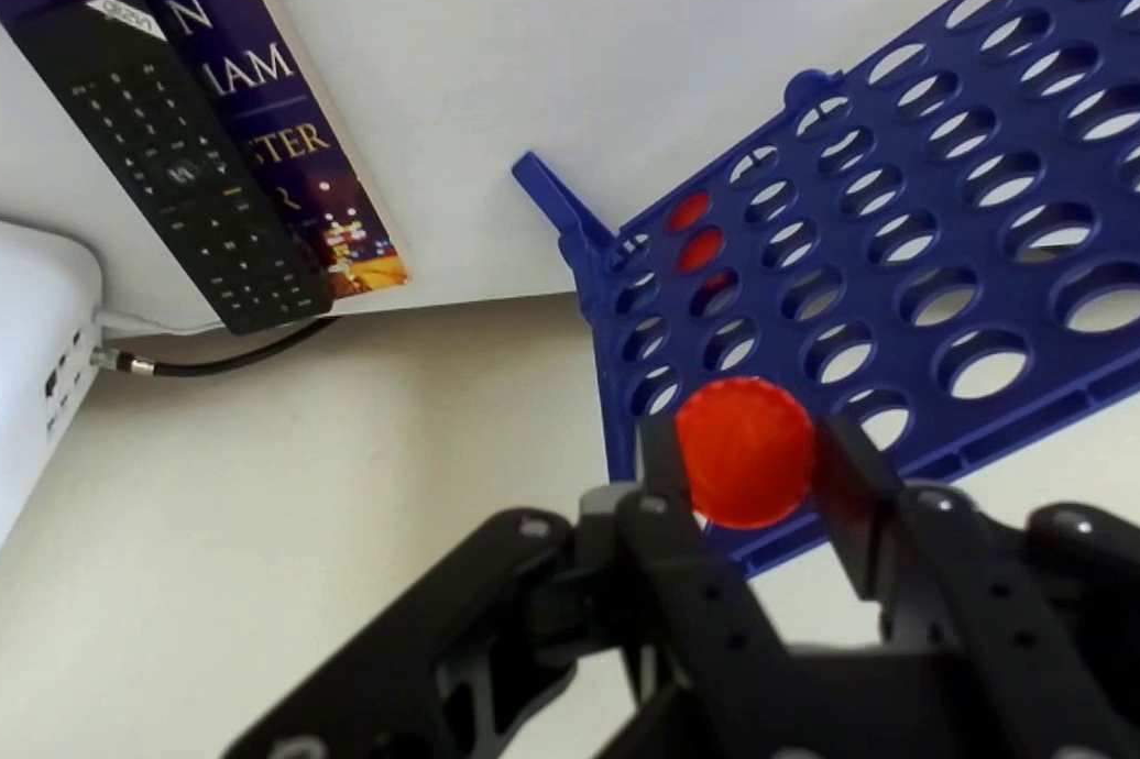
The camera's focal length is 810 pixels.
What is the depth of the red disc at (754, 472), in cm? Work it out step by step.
Physical size: about 3.1 cm
Edges: (734, 377), (766, 527)
Size in the image = sqrt((766 - 734)^2 + (527 - 377)^2) = 153 px
Depth = focal length * physical size / size in the image = 810 * 3.1 / 153 = 16.4 cm
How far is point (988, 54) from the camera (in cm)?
29.2
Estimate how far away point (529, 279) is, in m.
0.465
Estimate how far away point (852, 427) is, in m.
0.159
